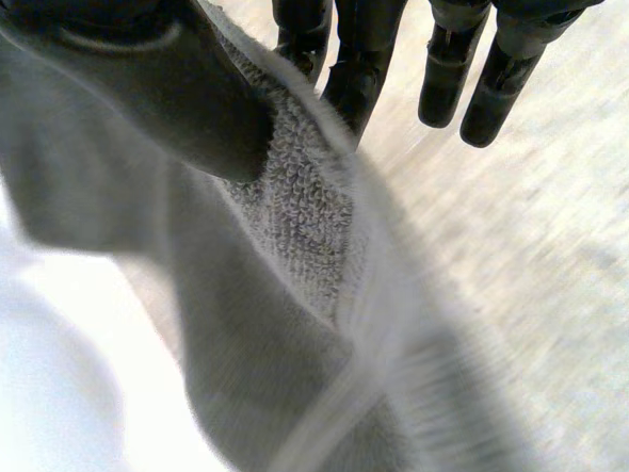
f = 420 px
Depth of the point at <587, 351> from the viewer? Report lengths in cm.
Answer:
51.4
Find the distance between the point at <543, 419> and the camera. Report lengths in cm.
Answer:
50.9
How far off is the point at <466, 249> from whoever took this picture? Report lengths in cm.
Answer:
58.8
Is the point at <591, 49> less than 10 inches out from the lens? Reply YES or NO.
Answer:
NO
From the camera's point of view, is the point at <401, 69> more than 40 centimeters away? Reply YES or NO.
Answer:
YES
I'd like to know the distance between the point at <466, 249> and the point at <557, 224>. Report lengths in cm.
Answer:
12.2
